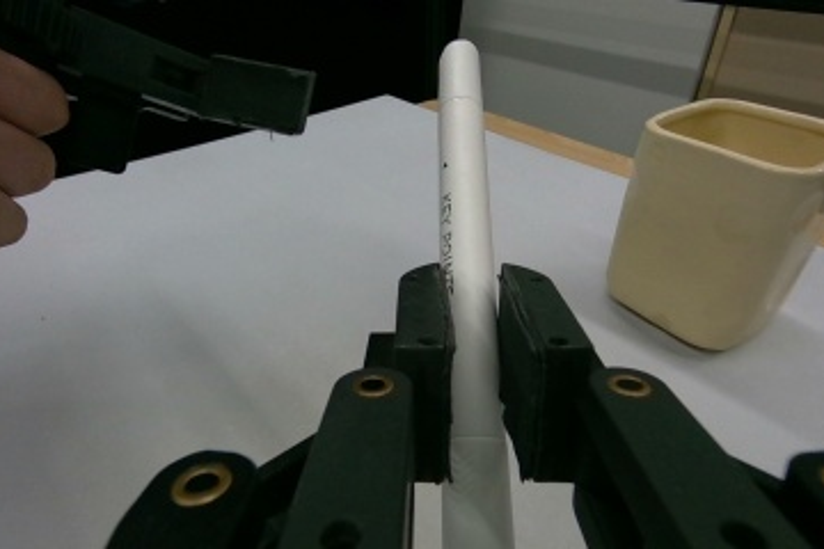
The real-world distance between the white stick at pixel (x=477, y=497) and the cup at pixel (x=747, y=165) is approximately 19.9 centimetres.
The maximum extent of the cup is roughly 13.2 centimetres.
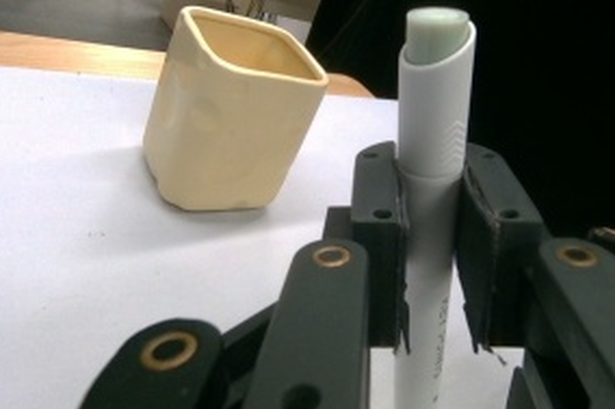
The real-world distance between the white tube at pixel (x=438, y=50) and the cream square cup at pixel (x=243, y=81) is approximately 18.9 centimetres.
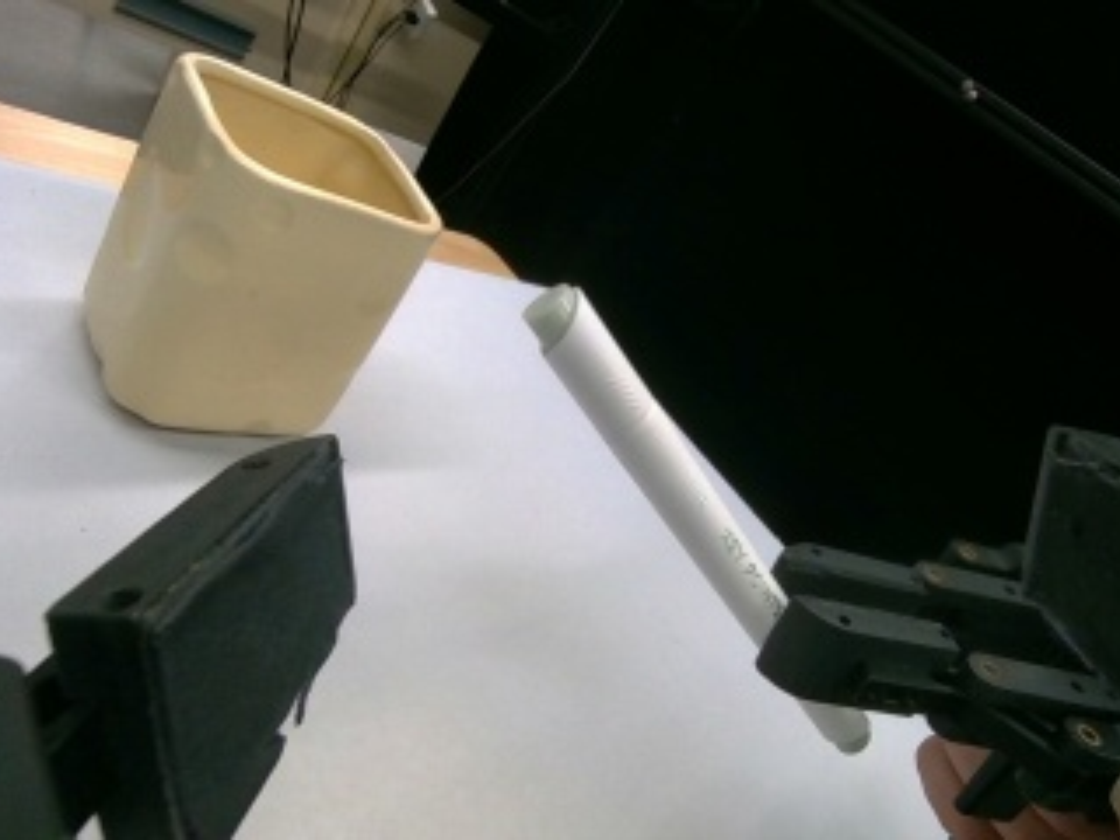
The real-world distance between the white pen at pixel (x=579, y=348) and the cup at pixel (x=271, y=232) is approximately 13.9 centimetres.
